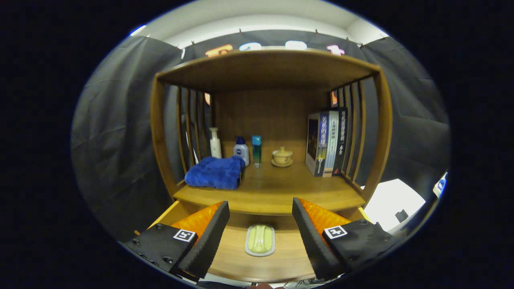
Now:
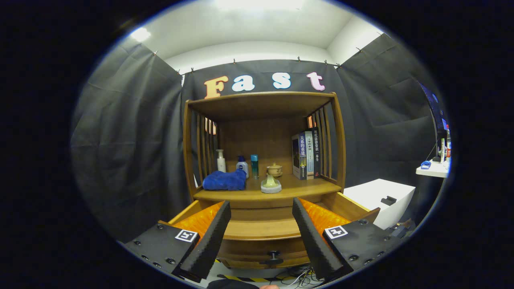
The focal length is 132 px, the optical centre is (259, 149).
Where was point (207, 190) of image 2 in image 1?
[191, 186]
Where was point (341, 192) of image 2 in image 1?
[362, 208]
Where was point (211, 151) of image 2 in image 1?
[201, 131]
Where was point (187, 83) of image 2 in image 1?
[188, 55]
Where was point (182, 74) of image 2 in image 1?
[182, 48]
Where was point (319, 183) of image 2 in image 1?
[338, 188]
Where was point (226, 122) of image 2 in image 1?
[223, 92]
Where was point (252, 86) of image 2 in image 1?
hidden
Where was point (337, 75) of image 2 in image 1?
[361, 54]
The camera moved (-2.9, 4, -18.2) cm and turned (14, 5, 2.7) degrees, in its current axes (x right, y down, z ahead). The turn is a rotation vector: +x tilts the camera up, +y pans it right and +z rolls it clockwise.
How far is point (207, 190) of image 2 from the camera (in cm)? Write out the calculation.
Match in image 1: (191, 186)
Lens distortion: too large to triangulate
Depth ≈ 49.2 cm
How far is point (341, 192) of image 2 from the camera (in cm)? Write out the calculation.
Match in image 1: (362, 208)
Lens distortion: too large to triangulate
Depth ≈ 39.2 cm
